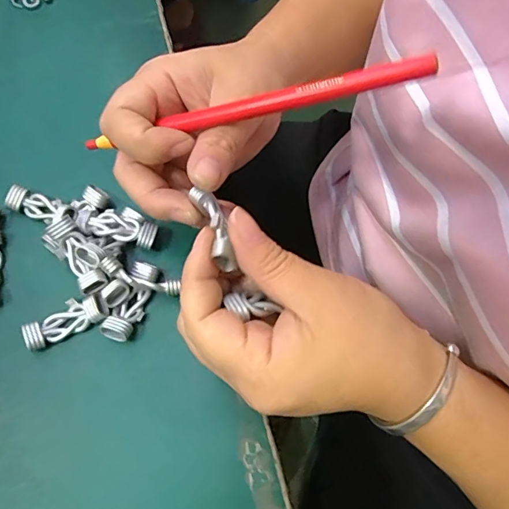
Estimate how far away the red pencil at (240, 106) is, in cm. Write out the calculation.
Edges: (87, 148), (438, 62)
True size across the line of sight: about 16.5 cm
Size in pixels = sqrt((438 - 87)^2 + (148 - 62)^2) = 361 px
Focal length: about 450 px
Distance from the camera = focal length * true size / size in pixels = 450 * 16.5 / 361 = 20.6 cm
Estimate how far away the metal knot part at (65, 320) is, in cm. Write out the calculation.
Edges: (25, 345), (104, 303)
True size across the line of sight: about 4.8 cm
Size in pixels = sqrt((104 - 25)^2 + (345 - 303)^2) = 89 px
Distance from the camera = focal length * true size / size in pixels = 450 * 4.8 / 89 = 24.3 cm
